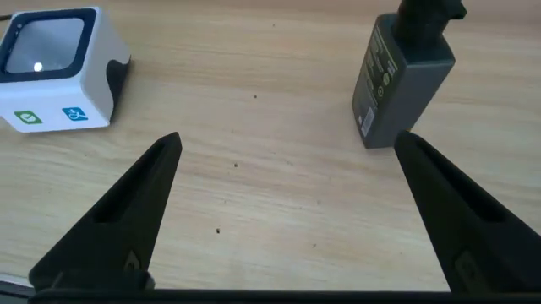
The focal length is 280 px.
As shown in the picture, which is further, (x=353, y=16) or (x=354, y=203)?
(x=353, y=16)

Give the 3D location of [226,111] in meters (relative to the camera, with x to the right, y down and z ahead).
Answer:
(-0.044, -0.040, 0.281)

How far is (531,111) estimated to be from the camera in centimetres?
27.7

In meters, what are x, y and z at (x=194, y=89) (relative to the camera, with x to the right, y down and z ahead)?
(-0.080, -0.066, 0.297)

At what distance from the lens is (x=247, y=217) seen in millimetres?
221

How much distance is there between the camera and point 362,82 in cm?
24.0

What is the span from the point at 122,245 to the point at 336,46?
13.03 inches

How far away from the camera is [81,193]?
229 millimetres

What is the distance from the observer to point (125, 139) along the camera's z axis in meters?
0.261

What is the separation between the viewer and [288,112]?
28.0cm

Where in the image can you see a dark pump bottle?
(401, 80)

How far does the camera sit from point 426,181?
0.096 metres

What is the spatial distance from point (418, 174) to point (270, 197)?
0.471 ft

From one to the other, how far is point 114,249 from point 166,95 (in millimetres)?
251

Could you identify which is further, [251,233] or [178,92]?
[178,92]

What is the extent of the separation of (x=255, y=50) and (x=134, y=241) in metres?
0.297

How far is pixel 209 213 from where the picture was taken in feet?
0.730
